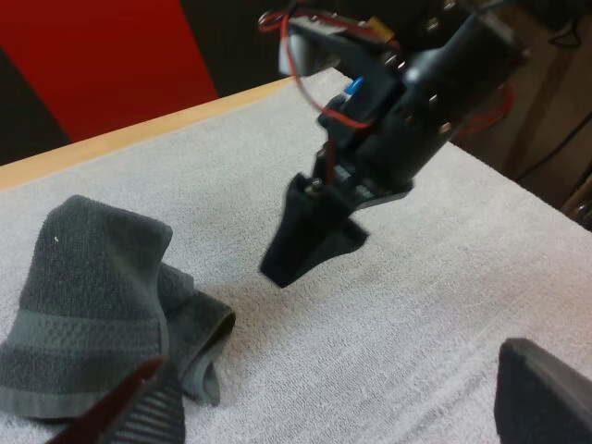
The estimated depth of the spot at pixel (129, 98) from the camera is 92.2cm.
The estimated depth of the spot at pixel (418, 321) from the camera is 52.1cm.
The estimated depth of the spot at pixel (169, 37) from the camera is 89.2cm.
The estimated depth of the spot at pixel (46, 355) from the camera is 34.8cm.
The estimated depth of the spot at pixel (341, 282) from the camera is 53.8cm.
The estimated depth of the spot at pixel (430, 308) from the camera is 53.3cm.
